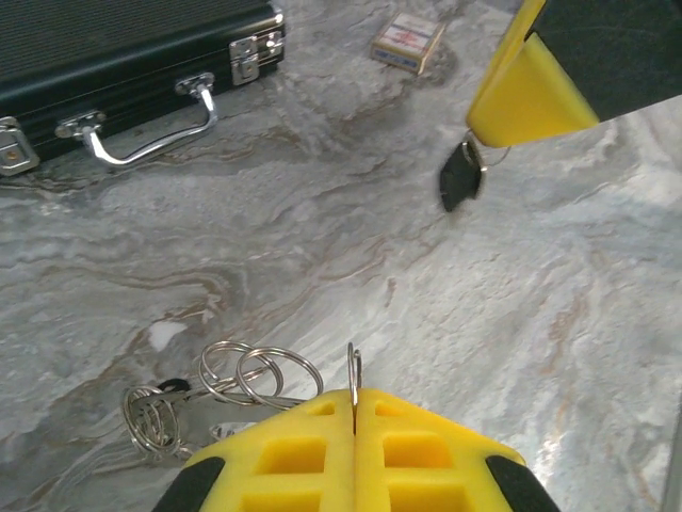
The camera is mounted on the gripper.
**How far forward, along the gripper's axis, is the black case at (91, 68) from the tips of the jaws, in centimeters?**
The black case at (91, 68) is 25.2 cm ahead.

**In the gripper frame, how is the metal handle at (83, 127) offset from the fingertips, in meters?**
It's 0.198 m left, 0.026 m up and 0.246 m forward in the gripper's frame.

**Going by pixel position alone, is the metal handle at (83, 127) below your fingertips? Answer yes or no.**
No.

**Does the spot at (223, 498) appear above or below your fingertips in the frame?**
In the frame, the spot at (223, 498) is below the fingertips.

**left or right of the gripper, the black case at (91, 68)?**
Left, no doubt.

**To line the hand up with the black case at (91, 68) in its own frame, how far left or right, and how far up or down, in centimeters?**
In the gripper's own frame, pointing the fingers straight at the black case at (91, 68) calls for a shift of 18.6 cm left and 6.5 cm up.

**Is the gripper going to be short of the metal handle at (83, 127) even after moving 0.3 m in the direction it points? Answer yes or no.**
no

